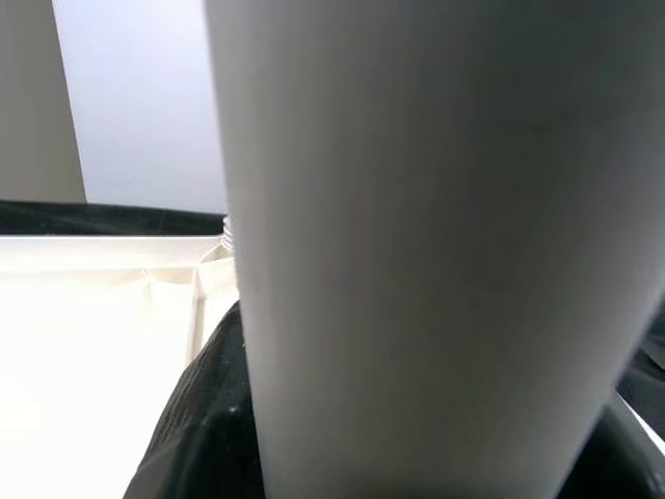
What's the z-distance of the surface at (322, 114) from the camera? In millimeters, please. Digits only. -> 47
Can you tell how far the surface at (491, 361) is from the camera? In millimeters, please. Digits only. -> 54
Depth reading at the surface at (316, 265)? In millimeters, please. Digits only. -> 53
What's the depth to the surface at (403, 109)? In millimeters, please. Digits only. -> 45
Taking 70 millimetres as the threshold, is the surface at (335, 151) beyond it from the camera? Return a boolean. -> false
